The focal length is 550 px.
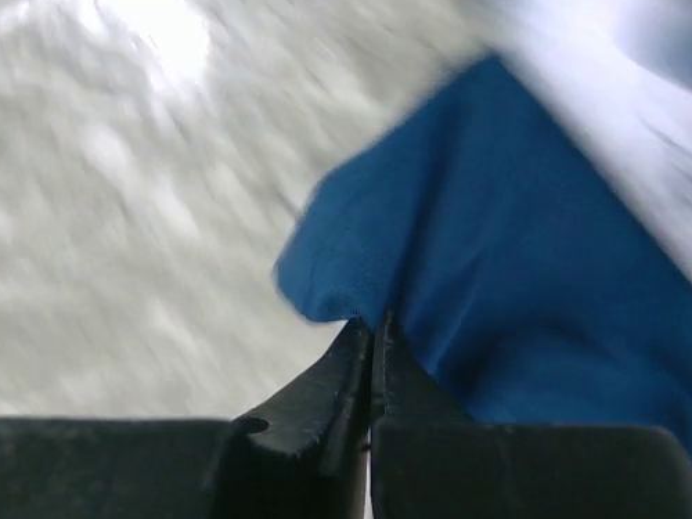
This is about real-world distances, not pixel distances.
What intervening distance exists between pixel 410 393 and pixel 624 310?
0.128 m

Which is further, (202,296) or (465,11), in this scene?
(202,296)

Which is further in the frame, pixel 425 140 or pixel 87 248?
pixel 87 248

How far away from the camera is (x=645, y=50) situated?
149 mm

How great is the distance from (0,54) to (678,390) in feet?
0.836

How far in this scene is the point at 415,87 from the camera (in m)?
0.167

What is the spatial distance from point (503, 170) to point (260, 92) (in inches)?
3.16

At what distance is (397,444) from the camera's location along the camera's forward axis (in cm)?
3.3

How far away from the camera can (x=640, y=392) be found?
190mm

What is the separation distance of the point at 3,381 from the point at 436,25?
0.223 meters

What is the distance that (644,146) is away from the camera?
0.523ft

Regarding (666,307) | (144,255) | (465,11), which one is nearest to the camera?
(465,11)

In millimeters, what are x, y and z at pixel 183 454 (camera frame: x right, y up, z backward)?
(-10, -12, -34)

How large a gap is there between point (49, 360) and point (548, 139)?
0.211m

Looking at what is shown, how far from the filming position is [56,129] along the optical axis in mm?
187

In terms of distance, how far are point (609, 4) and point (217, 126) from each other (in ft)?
0.405

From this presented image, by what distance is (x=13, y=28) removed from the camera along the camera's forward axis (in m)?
0.174

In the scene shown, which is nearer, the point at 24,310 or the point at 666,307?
the point at 666,307

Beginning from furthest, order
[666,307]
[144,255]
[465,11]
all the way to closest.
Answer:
[144,255] → [666,307] → [465,11]

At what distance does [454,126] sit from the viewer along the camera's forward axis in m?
0.164

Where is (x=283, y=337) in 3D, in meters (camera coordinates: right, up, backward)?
(-0.024, -0.030, -0.215)

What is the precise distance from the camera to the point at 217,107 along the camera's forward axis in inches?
6.97

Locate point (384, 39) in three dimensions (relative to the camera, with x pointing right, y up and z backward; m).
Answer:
(0.012, 0.066, -0.162)
